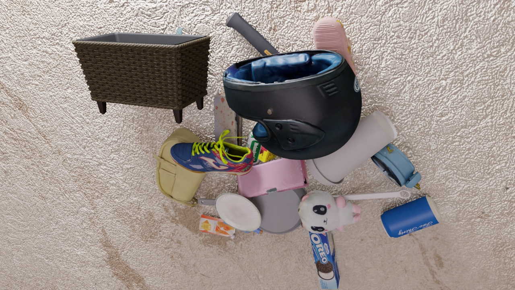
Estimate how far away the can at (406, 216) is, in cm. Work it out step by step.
Edge pixels: (383, 227), (436, 208)
True size parallel to the image plane ≈ 15.6 cm
Size in the image = √((436 - 383)² + (227 - 208)²) = 56 px
Focal length ≈ 370 px
Distance from the camera = focal length · true size / size in the image = 370 · 15.6 / 56 = 103.1 cm
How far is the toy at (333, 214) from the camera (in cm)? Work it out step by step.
Edge pixels: (298, 211), (361, 211)
True size parallel to the image plane ≈ 18.2 cm
Size in the image = 361 - 298 = 63 px
Distance from the camera = focal length · true size / size in the image = 370 · 18.2 / 63 = 106.9 cm
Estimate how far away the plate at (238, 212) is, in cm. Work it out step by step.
Edge pixels: (215, 199), (260, 224)
True size parallel to the image plane ≈ 15.8 cm
Size in the image = √((260 - 215)² + (224 - 199)²) = 51 px
Distance from the camera = focal length · true size / size in the image = 370 · 15.8 / 51 = 114.6 cm
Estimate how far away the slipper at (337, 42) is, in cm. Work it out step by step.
Edge pixels: (317, 20), (356, 74)
True size parallel to the image plane ≈ 16.4 cm
Size in the image = √((356 - 317)² + (74 - 20)²) = 67 px
Distance from the camera = focal length · true size / size in the image = 370 · 16.4 / 67 = 90.6 cm
